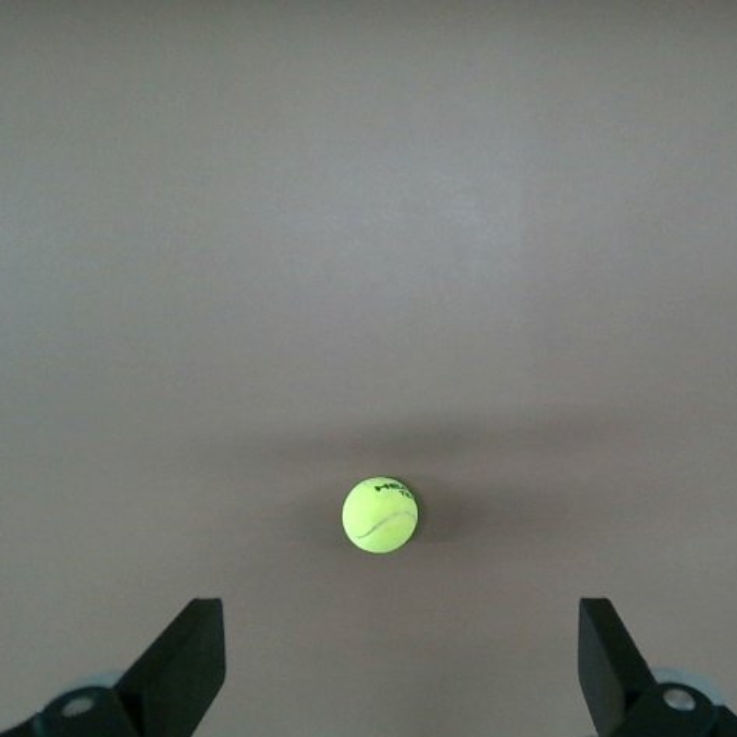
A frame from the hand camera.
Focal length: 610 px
Question: aligned with the tennis ball within 4.3 cm?
Answer: no

Question: Moving forward 51 cm along where it's aimed, does the hand stay short of the tennis ball?
Answer: no

